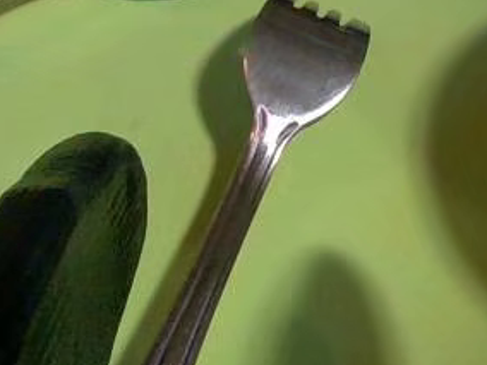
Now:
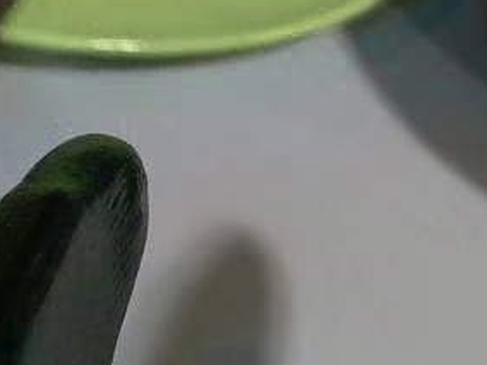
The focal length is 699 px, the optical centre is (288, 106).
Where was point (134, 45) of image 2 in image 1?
out of view
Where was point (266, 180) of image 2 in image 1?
out of view
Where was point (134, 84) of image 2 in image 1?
out of view
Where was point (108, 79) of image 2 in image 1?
out of view
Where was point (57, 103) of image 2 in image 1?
out of view
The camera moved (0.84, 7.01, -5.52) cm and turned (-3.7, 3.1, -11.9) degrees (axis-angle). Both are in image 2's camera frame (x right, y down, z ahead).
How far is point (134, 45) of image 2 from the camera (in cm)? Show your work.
In image 1: out of view, so can't triangulate
Estimated depth: about 14.0 cm
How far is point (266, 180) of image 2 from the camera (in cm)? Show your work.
In image 1: out of view, so can't triangulate
Estimated depth: about 14.7 cm
